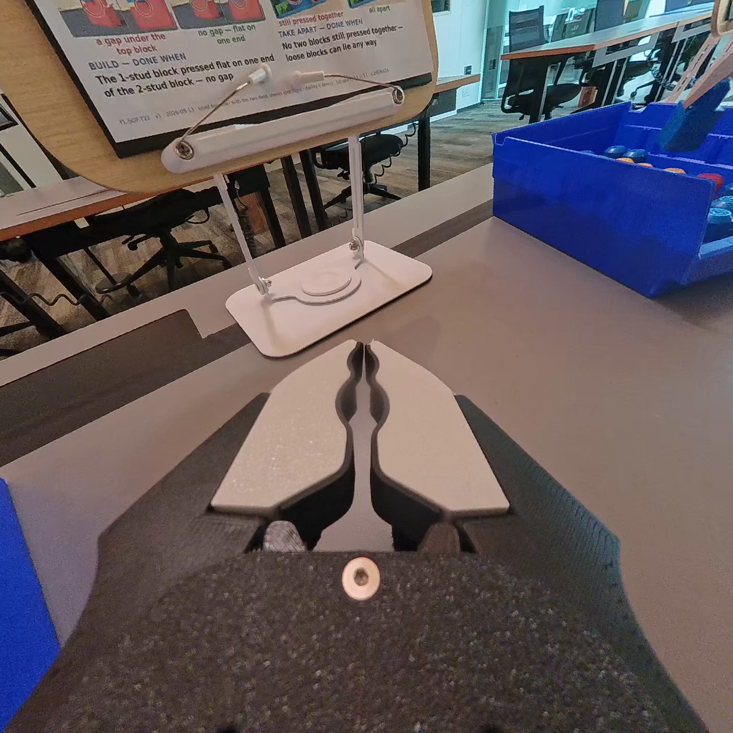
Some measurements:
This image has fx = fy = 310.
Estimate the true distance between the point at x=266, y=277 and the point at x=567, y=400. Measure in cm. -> 38.3
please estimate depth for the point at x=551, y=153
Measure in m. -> 0.330
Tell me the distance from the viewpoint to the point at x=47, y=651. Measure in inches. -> 6.1
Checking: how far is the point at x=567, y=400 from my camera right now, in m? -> 0.225
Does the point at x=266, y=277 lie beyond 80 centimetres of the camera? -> no
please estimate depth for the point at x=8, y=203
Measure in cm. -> 130.4
